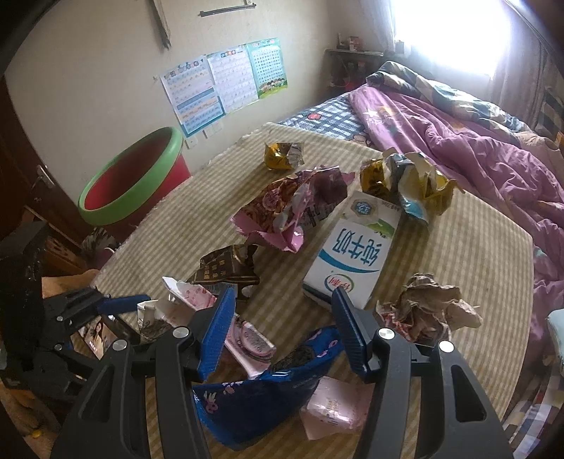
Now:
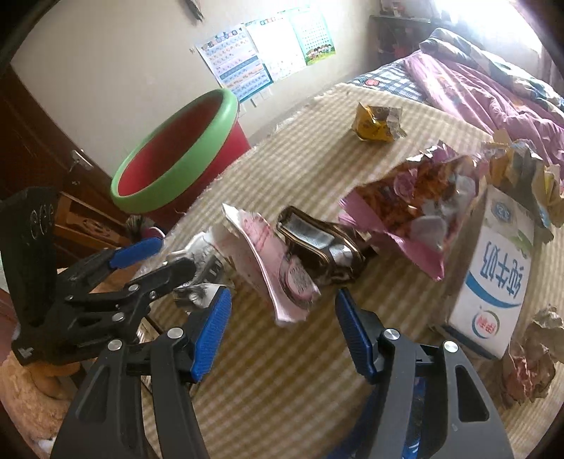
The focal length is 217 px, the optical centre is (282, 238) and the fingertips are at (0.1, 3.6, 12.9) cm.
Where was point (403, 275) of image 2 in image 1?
[285, 260]
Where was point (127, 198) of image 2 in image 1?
[92, 212]
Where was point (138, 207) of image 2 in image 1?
[101, 220]
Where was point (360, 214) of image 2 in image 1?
[245, 225]
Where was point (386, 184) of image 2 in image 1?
[258, 202]
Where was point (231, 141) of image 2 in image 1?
[175, 171]
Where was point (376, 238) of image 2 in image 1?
[254, 236]
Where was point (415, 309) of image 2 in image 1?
[294, 283]
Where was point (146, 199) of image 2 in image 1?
[108, 214]
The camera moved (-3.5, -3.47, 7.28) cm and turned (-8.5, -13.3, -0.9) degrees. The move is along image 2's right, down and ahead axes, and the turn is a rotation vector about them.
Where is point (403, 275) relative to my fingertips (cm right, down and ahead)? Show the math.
Match in image 1: (285, 260)
Lens distortion: too large to triangulate
Depth by eye ≈ 13.7 cm
Right of the camera ≈ 8.7 cm
Down from the camera ≈ 2.6 cm
Offset = (right, down, depth) − fingertips = (8.7, 2.6, 13.7) − (0.1, 3.6, 12.9) = (8.6, -1.0, 0.8) cm
Between the fingers? no
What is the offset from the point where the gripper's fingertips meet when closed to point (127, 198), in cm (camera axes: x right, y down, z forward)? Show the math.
Match in image 1: (92, 212)
Lens distortion: too large to triangulate
Depth by eye ≈ 22.5 cm
Right of the camera ≈ -20.0 cm
Down from the camera ≈ -5.1 cm
Offset = (right, down, depth) − fingertips = (-20.0, -5.1, 22.5) − (0.1, 3.6, 12.9) = (-20.1, -8.7, 9.6) cm
Between the fingers? no
